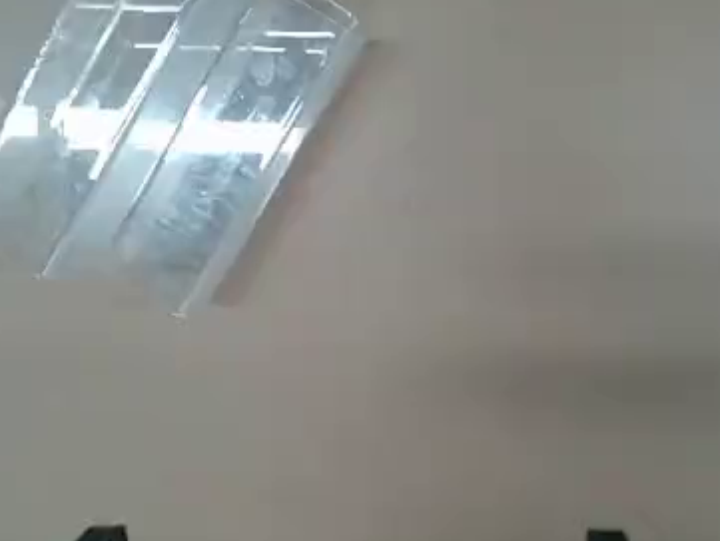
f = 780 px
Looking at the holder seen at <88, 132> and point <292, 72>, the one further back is point <292, 72>.
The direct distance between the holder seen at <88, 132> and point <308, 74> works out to 168 millimeters.
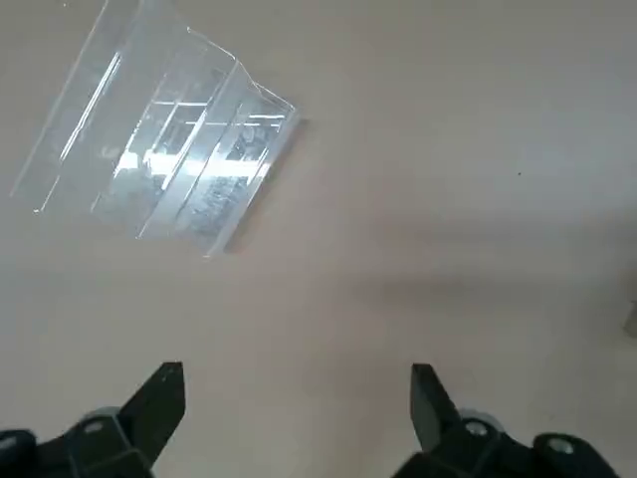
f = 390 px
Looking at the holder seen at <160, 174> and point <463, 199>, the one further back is point <463, 199>.
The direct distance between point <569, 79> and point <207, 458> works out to 822 millimeters.
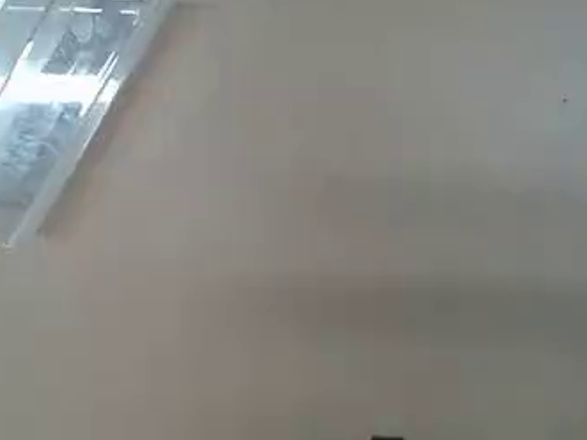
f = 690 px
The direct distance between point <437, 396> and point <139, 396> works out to 266 millimeters.
